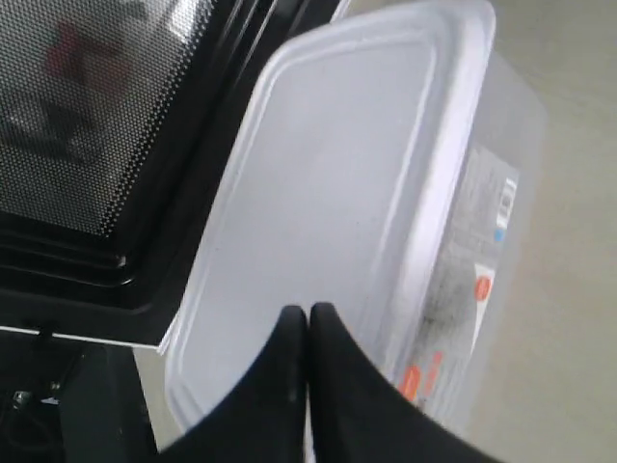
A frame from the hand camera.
- Estimate depth: the lid at (328, 183). (Unit: cm) Format: JSON
- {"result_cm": 17.9}
- From the camera's point of view, how much farther is the spot at (186, 76) than the spot at (432, 149)? (Unit: cm) Format: JSON
- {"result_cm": 15.0}
- Can you tell how far the spot at (68, 219) is from the camera? (Unit: cm) Format: JSON
- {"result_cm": 30.7}
- The spot at (89, 209) is how far from the camera? (Unit: cm) Format: JSON
- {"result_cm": 30.9}
- How much depth separates the spot at (435, 199) from the spot at (584, 139)? (Unit: cm) Format: JSON
- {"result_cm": 3.8}
- Say the depth of the spot at (25, 247). (Unit: cm) Format: JSON
- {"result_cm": 29.3}
